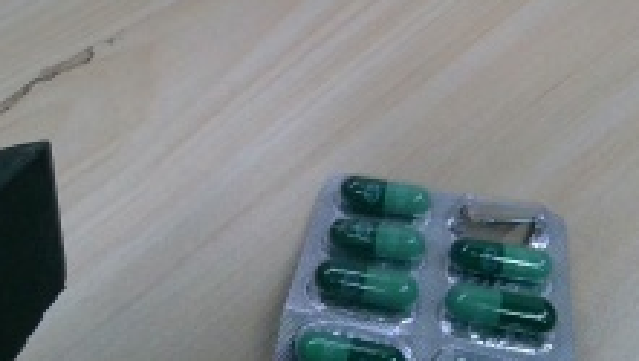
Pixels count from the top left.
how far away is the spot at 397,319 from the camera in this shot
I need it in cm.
13.7 centimeters
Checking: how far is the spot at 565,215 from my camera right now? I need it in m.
0.156 meters
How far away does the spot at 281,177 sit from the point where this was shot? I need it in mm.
164 millimeters
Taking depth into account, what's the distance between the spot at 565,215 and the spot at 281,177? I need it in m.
0.071 meters
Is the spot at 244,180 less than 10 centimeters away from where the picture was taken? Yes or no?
no
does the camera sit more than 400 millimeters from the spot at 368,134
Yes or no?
no
